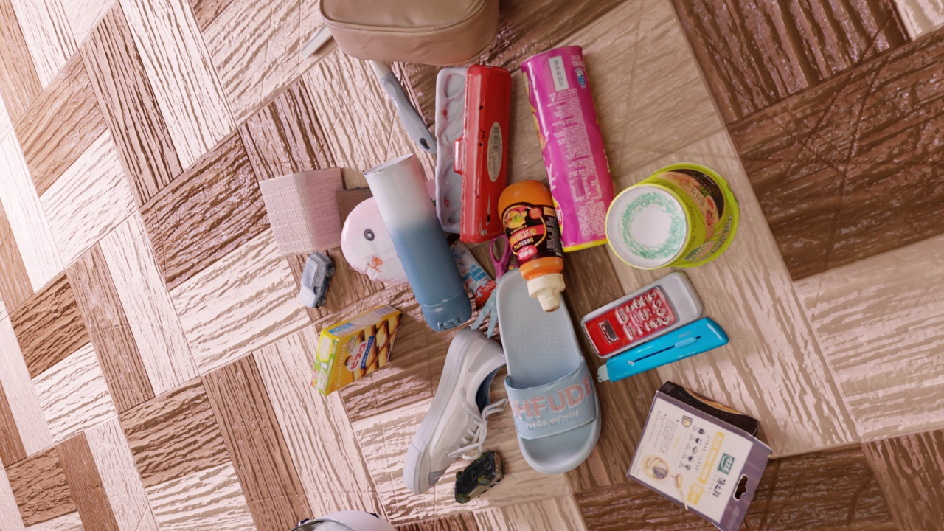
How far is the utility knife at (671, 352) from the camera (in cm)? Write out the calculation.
Edge pixels: (598, 374), (722, 328)
Actual size parallel to the image plane ≈ 14.7 cm
Size in the image = √((722 - 598)² + (374 - 328)²) = 132 px
Focal length ≈ 680 px
Depth = focal length × actual size / size in the image = 680 × 14.7 / 132 = 75.7 cm
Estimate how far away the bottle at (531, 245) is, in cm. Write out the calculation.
Edge pixels: (520, 181), (550, 311)
Actual size parallel to the image plane ≈ 15.0 cm
Size in the image = √((550 - 520)² + (311 - 181)²) = 133 px
Depth = focal length × actual size / size in the image = 680 × 15.0 / 133 = 76.7 cm
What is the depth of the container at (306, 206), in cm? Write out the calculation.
Edge pixels: (302, 171), (302, 254)
Actual size parallel to the image plane ≈ 11.7 cm
Size in the image = 254 - 171 = 83 px
Depth = focal length × actual size / size in the image = 680 × 11.7 / 83 = 95.9 cm
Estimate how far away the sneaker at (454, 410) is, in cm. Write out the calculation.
Edge pixels: (480, 331), (415, 494)
Actual size parallel to the image plane ≈ 22.7 cm
Size in the image = √((480 - 415)² + (494 - 331)²) = 175 px
Depth = focal length × actual size / size in the image = 680 × 22.7 / 175 = 88.2 cm
